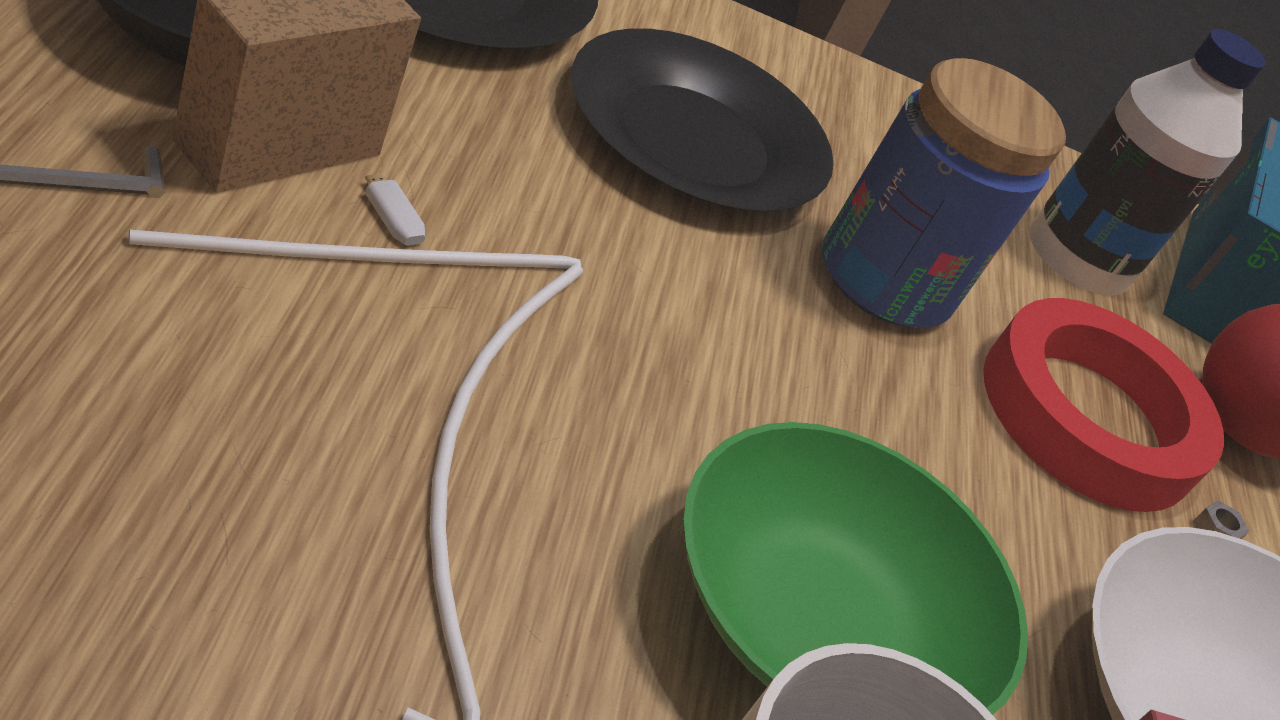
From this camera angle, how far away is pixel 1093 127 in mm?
2574

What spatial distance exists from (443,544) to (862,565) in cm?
16.7

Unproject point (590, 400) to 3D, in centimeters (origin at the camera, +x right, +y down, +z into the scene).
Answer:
(-2.0, 1.6, 56.7)

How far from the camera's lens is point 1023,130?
0.61 m

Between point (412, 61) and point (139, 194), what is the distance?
0.17 metres

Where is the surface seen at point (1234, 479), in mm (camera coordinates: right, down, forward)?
(285, 57, 688)

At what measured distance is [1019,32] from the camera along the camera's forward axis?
2.74 m

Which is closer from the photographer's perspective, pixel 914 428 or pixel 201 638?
pixel 201 638

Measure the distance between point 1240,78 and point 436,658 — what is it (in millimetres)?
478

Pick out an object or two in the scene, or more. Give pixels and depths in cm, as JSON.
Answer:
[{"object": "nut", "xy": [1222, 520], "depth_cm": 65.5}]

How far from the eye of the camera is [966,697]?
380 millimetres

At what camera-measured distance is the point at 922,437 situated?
0.62 metres

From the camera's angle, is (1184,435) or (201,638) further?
(1184,435)

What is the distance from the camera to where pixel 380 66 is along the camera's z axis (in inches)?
22.90

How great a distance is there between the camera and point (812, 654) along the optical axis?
1.216 ft

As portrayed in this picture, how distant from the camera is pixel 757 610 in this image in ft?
1.70

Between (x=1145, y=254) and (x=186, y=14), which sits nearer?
(x=186, y=14)

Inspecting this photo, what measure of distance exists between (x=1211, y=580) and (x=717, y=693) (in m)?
0.23
